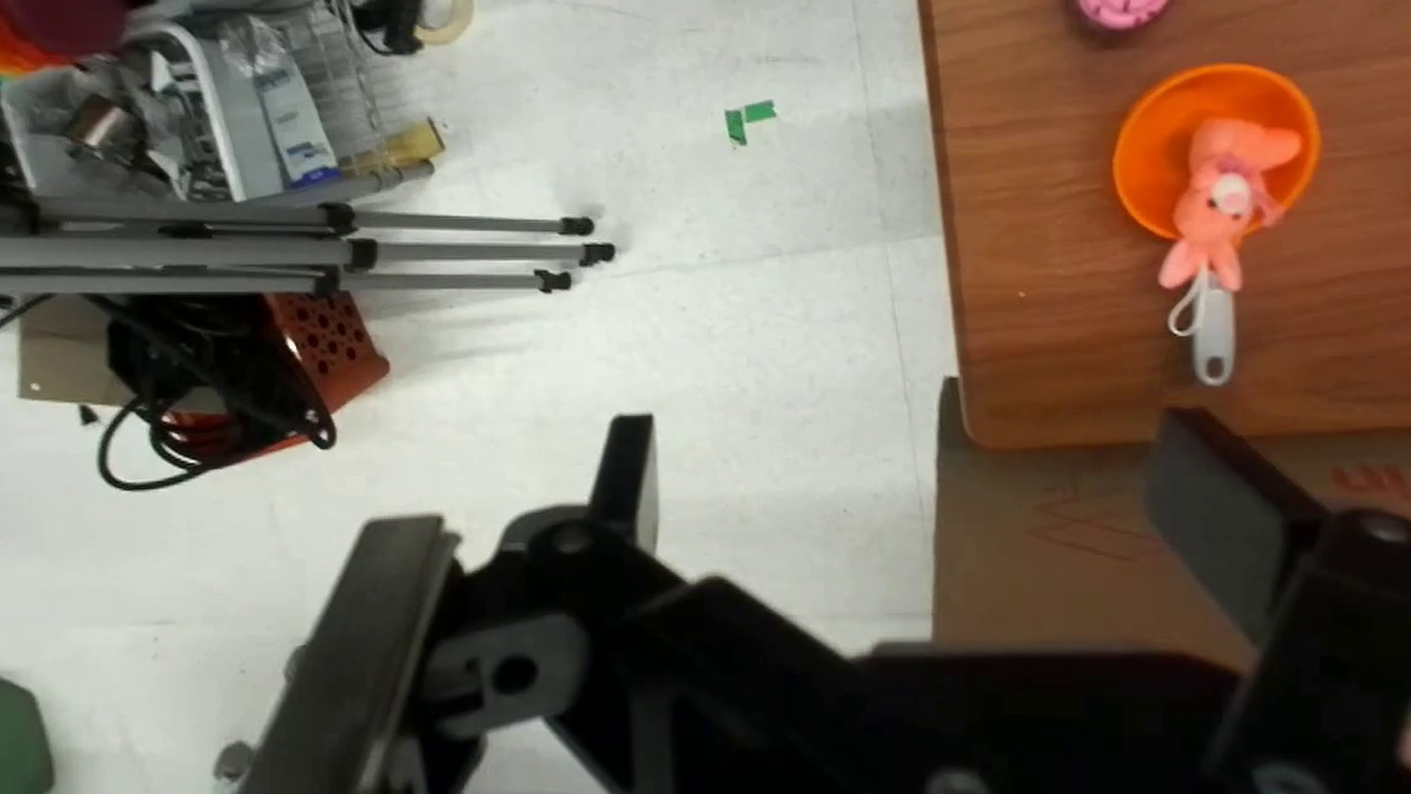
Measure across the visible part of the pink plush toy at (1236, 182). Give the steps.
Actual size: about 7.4 cm
Endpoints: (1213, 272), (1252, 122)
Apparent size = sqrt((1252 - 1213)^2 + (272 - 122)^2) = 155 px
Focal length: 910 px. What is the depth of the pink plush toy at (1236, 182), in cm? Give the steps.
Distance = focal length * actual size / apparent size = 910 * 7.4 / 155 = 43.4 cm
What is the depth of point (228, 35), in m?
1.205
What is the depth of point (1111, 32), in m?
0.467
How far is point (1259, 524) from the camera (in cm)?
12.9
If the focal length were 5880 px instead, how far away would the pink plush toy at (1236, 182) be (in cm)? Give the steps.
Distance = focal length * actual size / apparent size = 5880 * 7.4 / 155 = 280.7 cm
